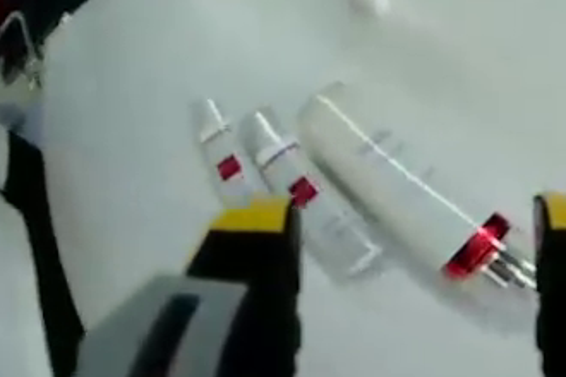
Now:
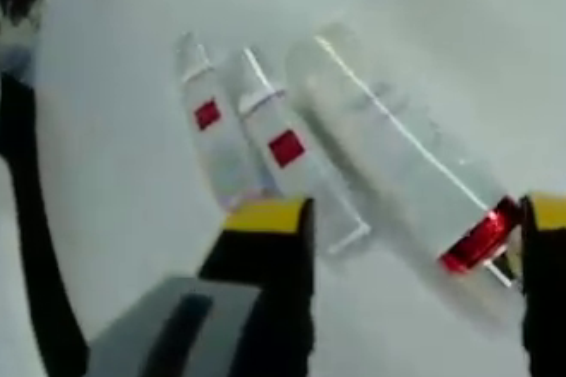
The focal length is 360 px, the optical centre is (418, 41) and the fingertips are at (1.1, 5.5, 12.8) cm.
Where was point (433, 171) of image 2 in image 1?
[431, 200]
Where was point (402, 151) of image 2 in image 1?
[402, 186]
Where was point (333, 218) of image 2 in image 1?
[347, 245]
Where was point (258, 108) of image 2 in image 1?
[274, 160]
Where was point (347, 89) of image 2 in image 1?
[350, 139]
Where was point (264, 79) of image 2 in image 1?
[276, 136]
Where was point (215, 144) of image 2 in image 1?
[237, 192]
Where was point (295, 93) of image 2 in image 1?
[307, 145]
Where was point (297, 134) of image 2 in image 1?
[310, 180]
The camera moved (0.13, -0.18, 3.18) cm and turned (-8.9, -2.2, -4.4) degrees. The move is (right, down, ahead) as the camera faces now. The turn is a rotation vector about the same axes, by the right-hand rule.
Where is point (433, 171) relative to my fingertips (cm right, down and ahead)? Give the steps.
In image 1: (431, 200)
Lens distortion: too large to triangulate
Depth ≈ 13.3 cm
Right of the camera ≈ 0.6 cm
Down from the camera ≈ 5.1 cm
Offset = (right, down, depth) − fingertips = (0.6, 5.1, 13.3) − (1.1, 5.5, 12.8) = (-0.5, -0.4, 0.5) cm
Between the fingers? maybe
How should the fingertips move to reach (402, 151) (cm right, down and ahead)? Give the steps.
In image 1: (402, 186)
Lens distortion: too large to triangulate
Depth ≈ 13.9 cm
Right of the camera ≈ -0.6 cm
Down from the camera ≈ 4.4 cm
Offset = (right, down, depth) − fingertips = (-0.6, 4.4, 13.9) − (1.1, 5.5, 12.8) = (-1.7, -1.1, 1.1) cm
Between the fingers? maybe
